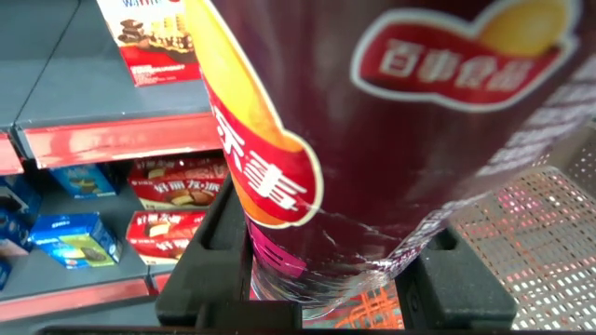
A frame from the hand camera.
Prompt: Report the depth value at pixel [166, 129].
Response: 33.3 centimetres.

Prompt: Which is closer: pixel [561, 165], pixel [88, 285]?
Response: Pixel [561, 165].

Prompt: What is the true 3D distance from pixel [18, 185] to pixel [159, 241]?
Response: 34.3 centimetres.

